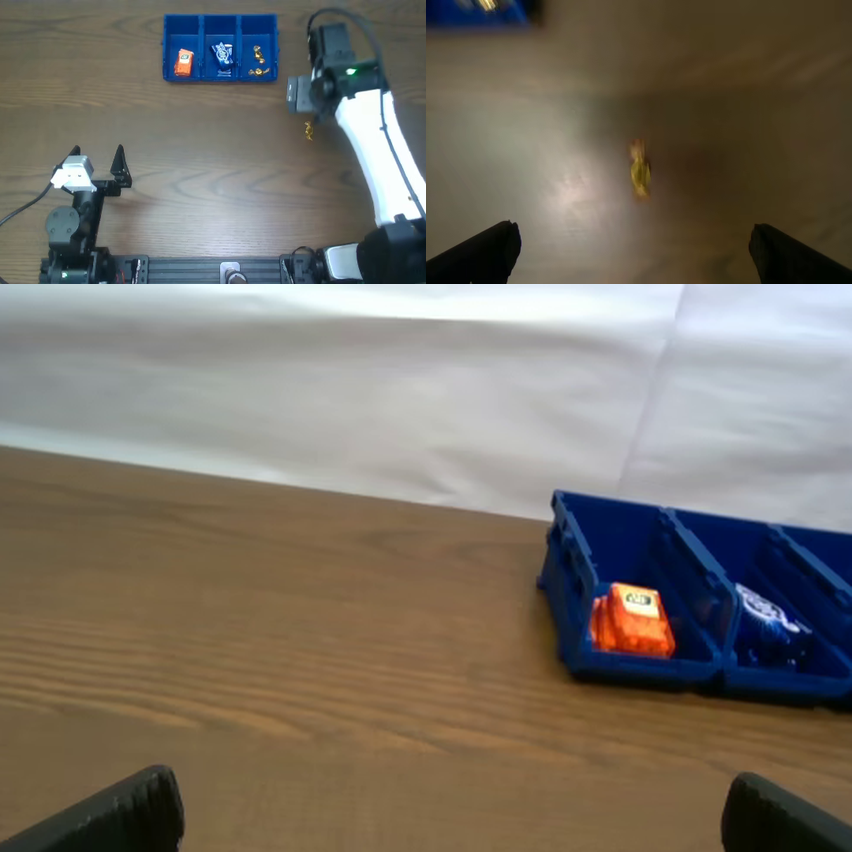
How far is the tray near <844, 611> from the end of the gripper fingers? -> 409 millimeters
